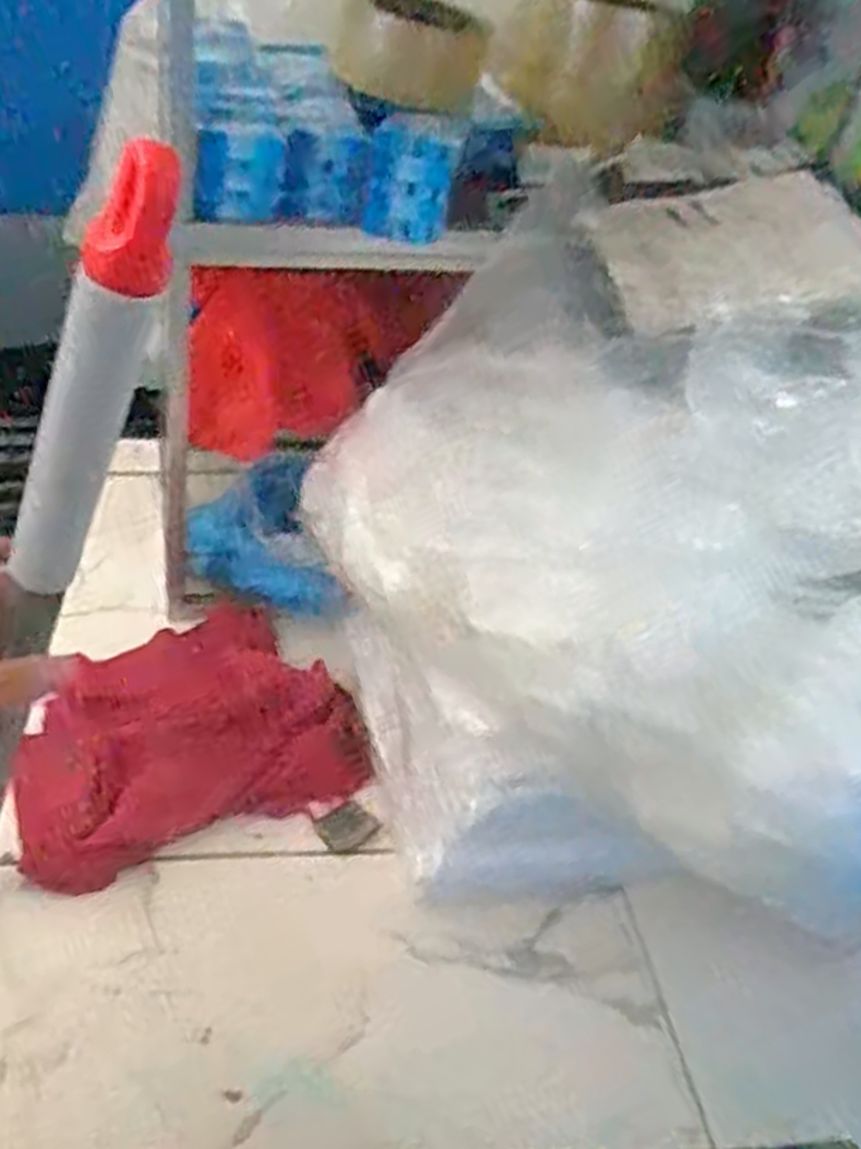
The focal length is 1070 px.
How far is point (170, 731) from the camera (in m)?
0.737
